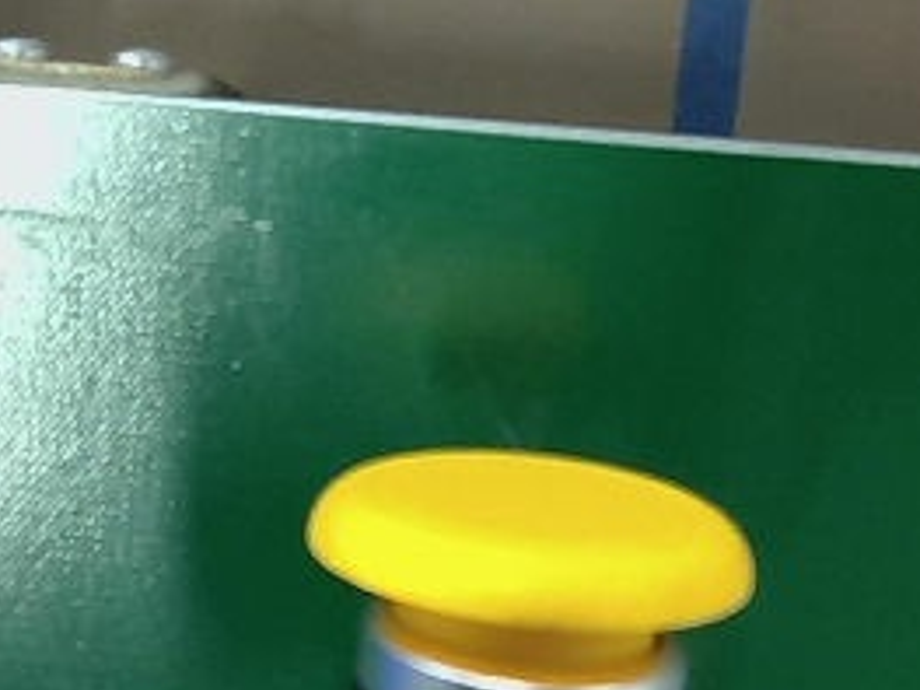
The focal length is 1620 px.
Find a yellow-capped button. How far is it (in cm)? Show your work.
Position in the image: (533, 565)
Edges: (311, 538), (752, 593)
Size in pixels = √((752 - 311)² + (593 - 538)²) = 444 px
Real size ≈ 4.0 cm
Depth = focal length × real size / size in pixels = 1620 × 4.0 / 444 = 14.6 cm
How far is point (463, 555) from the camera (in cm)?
14.0
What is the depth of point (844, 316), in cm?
19.3
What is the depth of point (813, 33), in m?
0.258
